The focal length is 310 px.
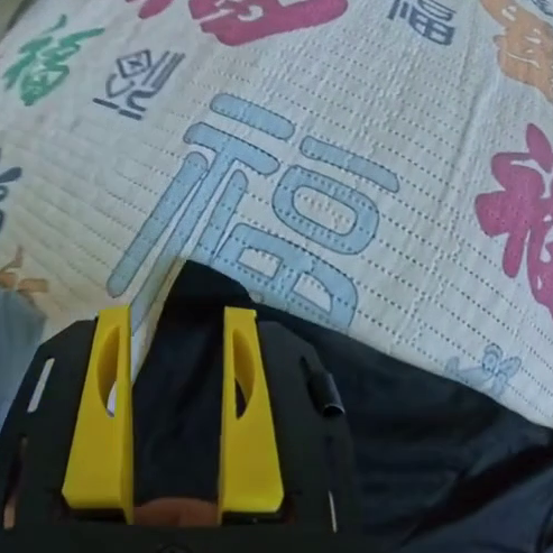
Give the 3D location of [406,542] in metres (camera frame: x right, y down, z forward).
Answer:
(0.095, 0.156, 0.150)

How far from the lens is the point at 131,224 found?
0.181 meters

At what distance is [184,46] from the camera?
7.89 inches

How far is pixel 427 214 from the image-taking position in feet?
0.595

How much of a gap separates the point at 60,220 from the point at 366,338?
21.1 centimetres

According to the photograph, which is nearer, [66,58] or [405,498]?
[405,498]

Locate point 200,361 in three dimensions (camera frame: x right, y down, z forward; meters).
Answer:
(-0.042, 0.048, 0.169)

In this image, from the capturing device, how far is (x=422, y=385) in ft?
0.553

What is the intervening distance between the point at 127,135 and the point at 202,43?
0.093 meters

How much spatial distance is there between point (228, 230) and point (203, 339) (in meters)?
0.064

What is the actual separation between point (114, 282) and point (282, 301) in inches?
4.02

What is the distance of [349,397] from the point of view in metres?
0.166

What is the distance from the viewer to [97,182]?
186 millimetres

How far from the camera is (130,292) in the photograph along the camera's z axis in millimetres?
176

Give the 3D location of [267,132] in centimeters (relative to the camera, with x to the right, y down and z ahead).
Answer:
(-0.2, -8.8, 18.9)

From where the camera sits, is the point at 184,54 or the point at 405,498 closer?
the point at 405,498

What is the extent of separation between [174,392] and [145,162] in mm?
147

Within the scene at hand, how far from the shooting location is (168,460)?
16.0cm

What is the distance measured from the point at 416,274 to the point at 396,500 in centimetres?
13.1

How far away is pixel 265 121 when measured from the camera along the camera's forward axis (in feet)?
0.621
